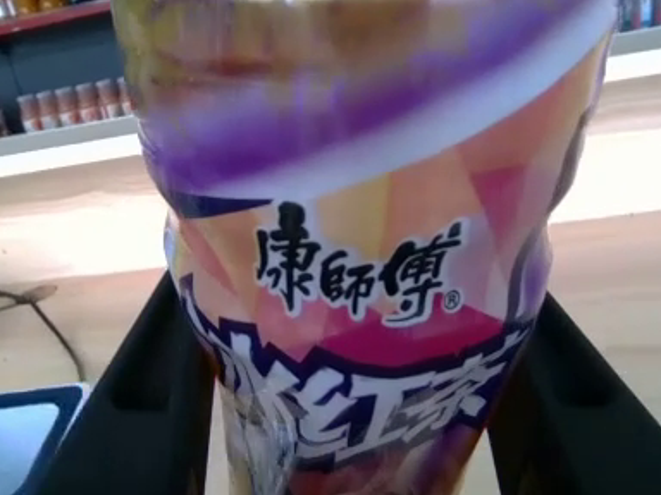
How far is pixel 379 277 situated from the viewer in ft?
0.224

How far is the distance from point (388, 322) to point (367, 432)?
21mm

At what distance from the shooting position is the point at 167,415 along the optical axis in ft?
0.248

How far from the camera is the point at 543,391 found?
0.271ft

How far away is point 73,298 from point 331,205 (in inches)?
24.26

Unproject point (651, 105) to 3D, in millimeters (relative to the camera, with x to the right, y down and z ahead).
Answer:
(281, -125, 512)

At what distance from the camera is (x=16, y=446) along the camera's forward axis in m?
0.283

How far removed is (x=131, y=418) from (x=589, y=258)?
0.489 m

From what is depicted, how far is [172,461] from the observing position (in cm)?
6.9

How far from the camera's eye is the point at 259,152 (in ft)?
0.200

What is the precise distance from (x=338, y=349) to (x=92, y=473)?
0.034 m

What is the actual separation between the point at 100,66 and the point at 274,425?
6.988ft

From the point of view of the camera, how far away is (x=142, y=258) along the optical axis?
0.642 m

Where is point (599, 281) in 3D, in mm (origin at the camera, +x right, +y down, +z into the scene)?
(215, 27, 463)

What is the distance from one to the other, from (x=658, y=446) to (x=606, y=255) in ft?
1.527

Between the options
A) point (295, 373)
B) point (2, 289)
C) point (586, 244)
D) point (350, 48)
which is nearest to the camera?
point (350, 48)

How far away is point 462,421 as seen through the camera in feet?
0.286

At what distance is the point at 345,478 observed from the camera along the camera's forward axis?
88 mm

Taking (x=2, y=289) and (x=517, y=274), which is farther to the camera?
(x=2, y=289)

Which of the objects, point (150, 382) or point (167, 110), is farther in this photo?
point (150, 382)

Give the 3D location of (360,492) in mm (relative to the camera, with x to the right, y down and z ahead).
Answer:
(5, 39, 90)

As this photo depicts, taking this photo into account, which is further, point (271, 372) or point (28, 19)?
point (28, 19)

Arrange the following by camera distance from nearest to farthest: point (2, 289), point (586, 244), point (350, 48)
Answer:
point (350, 48) < point (586, 244) < point (2, 289)
